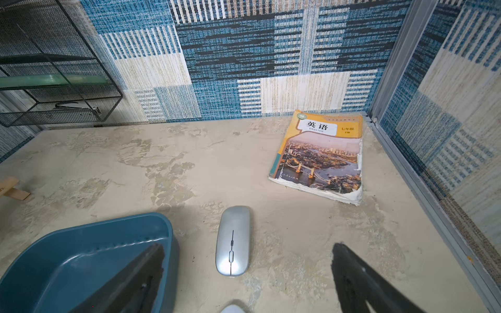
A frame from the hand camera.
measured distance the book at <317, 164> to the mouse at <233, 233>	9 inches.
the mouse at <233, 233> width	2 inches.
